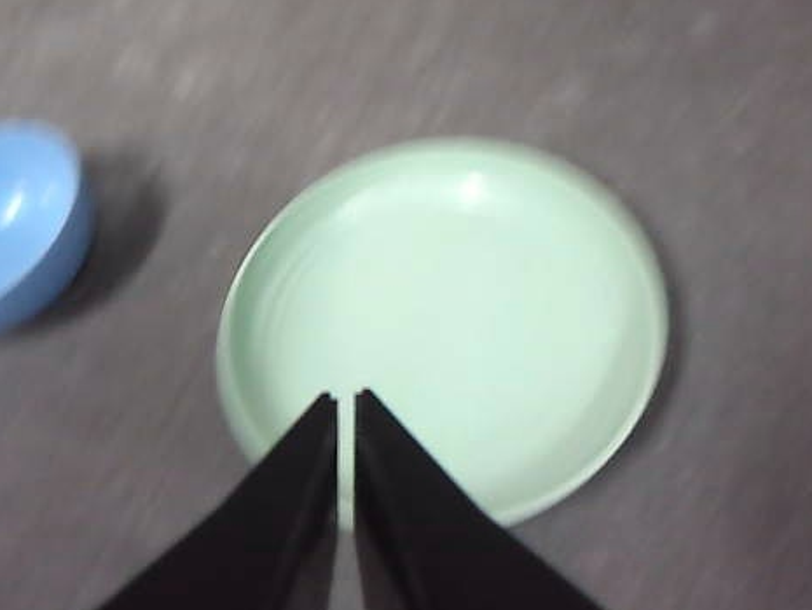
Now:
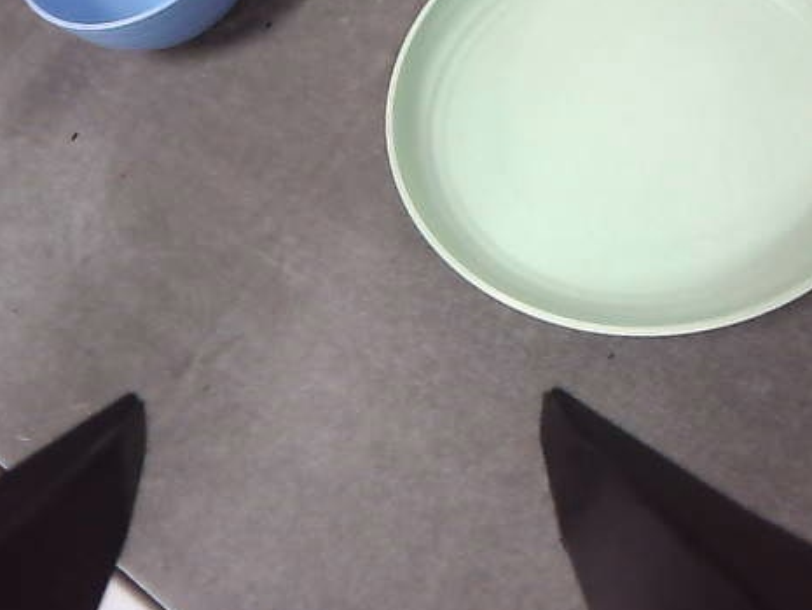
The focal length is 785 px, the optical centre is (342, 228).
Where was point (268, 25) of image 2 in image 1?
[103, 297]
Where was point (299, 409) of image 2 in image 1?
out of view
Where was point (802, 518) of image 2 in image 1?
out of view
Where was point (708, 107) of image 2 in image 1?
[488, 315]
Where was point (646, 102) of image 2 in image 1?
[440, 317]
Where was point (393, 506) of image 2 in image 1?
out of view
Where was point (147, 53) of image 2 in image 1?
out of view
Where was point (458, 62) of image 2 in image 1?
[279, 305]
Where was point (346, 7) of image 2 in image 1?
[177, 271]
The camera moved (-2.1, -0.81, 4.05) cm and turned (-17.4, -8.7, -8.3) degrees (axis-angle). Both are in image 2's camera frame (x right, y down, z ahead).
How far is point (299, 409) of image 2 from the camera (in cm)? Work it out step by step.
Same point in image 1: out of view, so can't triangulate
Estimated depth ~ 33.7 cm
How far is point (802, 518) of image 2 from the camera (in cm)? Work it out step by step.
Same point in image 1: out of view, so can't triangulate
Estimated depth ~ 27.0 cm
